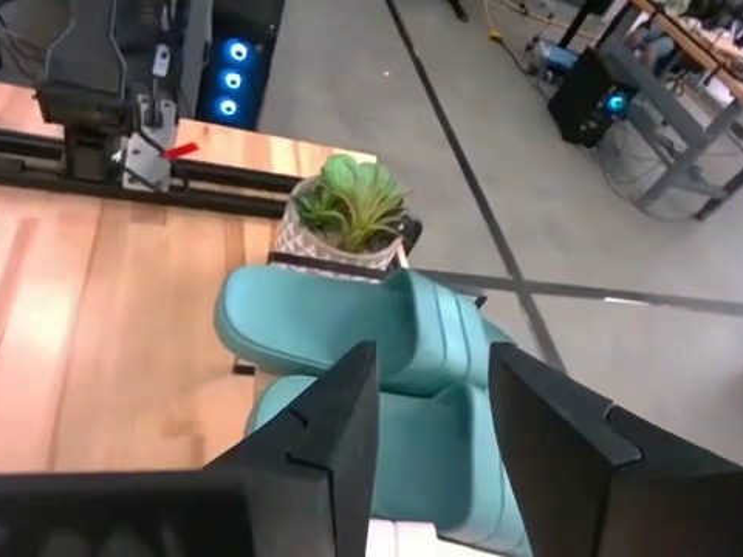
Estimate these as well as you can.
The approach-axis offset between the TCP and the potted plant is 41.3 centimeters.
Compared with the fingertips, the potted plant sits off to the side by 6.6 centimeters to the left.
